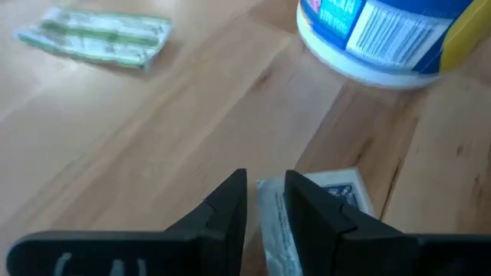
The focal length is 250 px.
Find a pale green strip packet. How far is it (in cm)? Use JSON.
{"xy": [97, 34], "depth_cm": 16.2}
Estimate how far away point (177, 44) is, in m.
0.16
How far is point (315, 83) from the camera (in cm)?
14.8
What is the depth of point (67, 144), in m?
0.12
